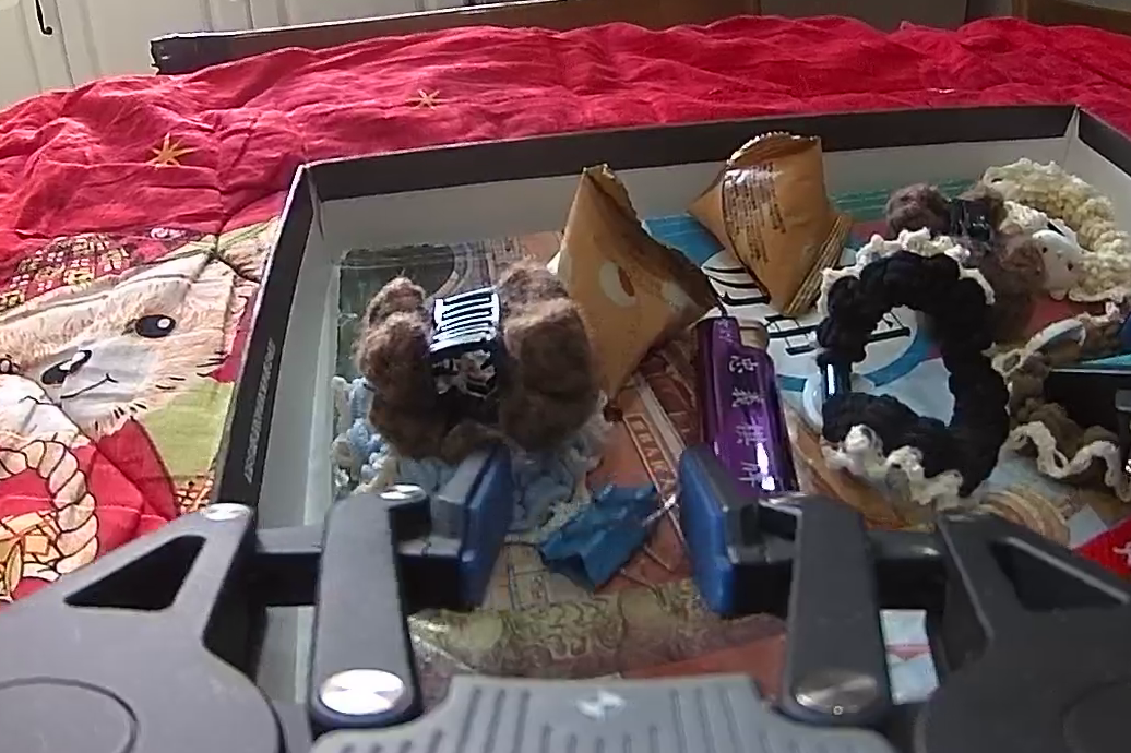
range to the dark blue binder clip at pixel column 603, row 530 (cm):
16.9
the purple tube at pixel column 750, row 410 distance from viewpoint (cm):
19.1
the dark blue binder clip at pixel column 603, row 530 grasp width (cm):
1.5
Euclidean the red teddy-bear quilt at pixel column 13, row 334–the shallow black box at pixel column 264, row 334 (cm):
14.1
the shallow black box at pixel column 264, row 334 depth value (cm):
19.0
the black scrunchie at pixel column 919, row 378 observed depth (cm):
21.9
